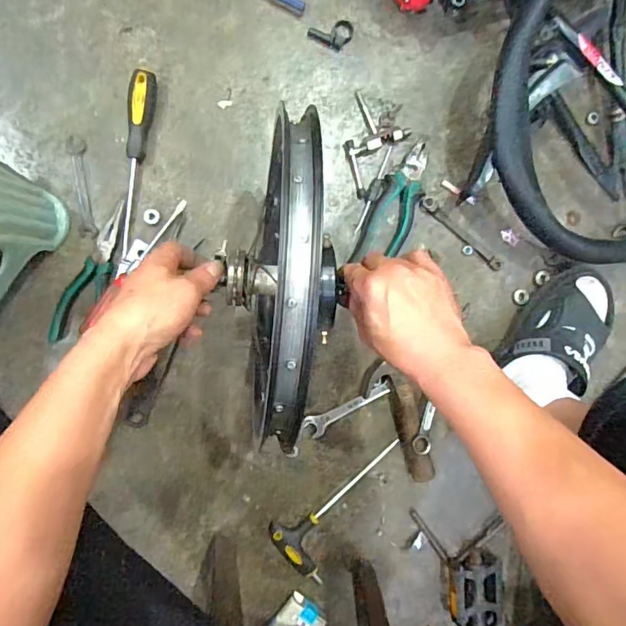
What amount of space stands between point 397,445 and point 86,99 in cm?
58.3

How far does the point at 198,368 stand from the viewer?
61.2 cm

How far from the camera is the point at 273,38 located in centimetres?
60.7

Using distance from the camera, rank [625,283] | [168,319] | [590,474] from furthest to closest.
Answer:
1. [625,283]
2. [168,319]
3. [590,474]

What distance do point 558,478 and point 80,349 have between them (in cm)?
31.3

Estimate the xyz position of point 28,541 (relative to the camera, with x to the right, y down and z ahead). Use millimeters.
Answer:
(-150, 121, 256)

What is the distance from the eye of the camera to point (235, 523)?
62.6cm

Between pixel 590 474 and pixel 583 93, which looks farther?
pixel 583 93

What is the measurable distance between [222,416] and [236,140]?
347 mm

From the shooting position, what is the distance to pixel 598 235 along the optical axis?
0.687m

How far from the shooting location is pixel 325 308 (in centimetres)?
43.2

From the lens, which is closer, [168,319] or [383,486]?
[168,319]

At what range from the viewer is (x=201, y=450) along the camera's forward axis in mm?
621

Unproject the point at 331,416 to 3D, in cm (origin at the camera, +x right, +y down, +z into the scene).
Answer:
(2.4, 13.6, 63.5)

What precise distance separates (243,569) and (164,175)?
511mm

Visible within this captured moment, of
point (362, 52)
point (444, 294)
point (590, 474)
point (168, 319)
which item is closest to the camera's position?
point (590, 474)

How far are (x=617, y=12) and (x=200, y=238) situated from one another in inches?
23.90

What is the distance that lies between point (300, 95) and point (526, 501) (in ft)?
1.746

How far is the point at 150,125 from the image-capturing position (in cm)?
58.9

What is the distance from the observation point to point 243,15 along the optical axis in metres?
0.601

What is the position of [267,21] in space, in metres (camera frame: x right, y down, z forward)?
(-0.057, -0.363, 0.605)

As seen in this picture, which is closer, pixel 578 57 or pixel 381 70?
pixel 578 57

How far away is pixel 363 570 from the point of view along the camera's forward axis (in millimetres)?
639
